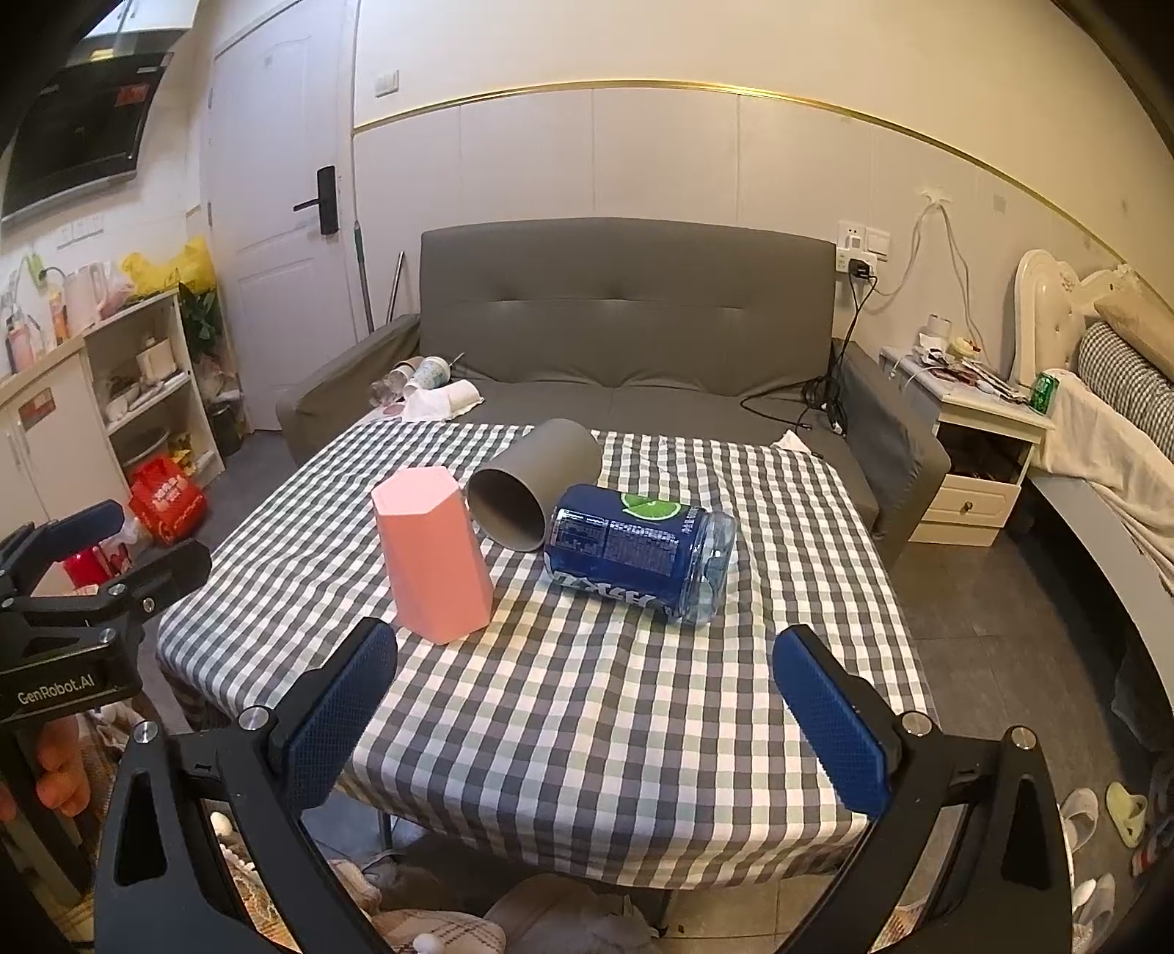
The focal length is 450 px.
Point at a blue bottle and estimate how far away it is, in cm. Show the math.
Pixel: (658, 555)
Endpoints: (548, 532), (726, 571)
Apparent size = √((726 - 548)² + (571 - 532)²) = 182 px
Real size ≈ 10.8 cm
Distance = focal length × real size / apparent size = 450 × 10.8 / 182 = 26.7 cm
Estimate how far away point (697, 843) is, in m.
0.165
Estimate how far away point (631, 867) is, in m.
0.180
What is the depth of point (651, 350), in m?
1.131
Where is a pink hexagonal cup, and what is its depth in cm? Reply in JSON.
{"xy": [438, 574], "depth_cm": 24.2}
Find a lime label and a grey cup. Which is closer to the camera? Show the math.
Lime label: pixel (646, 508), depth ≈ 27.6 cm
Grey cup: pixel (540, 472), depth ≈ 31.6 cm
Depths: 27.6 < 31.6
Closer: lime label
